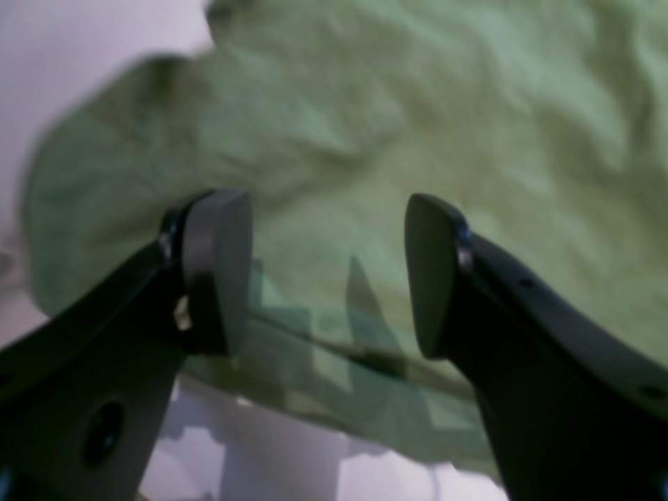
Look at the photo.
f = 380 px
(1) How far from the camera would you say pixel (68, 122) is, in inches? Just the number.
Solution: 9.4
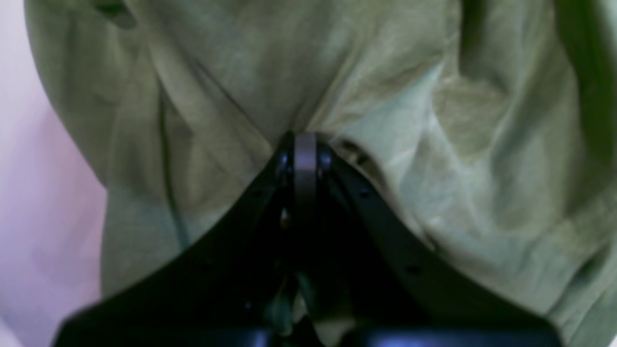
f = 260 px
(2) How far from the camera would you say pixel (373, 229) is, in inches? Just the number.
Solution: 2.7
